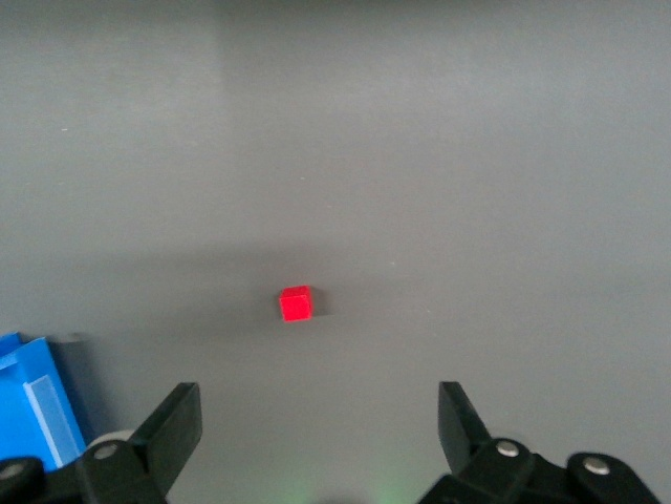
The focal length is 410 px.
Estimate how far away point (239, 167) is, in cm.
51.8
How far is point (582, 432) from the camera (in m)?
0.614
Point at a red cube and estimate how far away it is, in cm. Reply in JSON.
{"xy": [295, 298], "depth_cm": 53.2}
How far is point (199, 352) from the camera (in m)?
0.593
